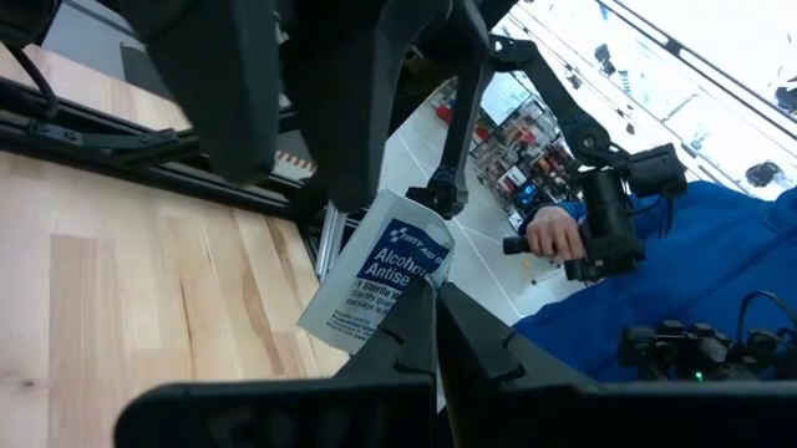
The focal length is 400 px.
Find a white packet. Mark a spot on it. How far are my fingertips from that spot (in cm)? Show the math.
Where the fingertips would meet: at (439, 298), depth ≈ 11.0 cm
White packet: at (400, 247), depth ≈ 11.1 cm
Ahead = object depth − fingertip depth = 11.1 − 11.0 = 0.1 cm
Right of the fingertips ≈ -1.1 cm
Down from the fingertips ≈ -1.4 cm
Distance = √(ahead² + right² + down²) = √(0.1² + (-1.1)² + (-1.4)²) = 1.8 cm
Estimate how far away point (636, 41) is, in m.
3.381
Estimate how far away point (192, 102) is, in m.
0.076
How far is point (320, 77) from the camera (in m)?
0.121
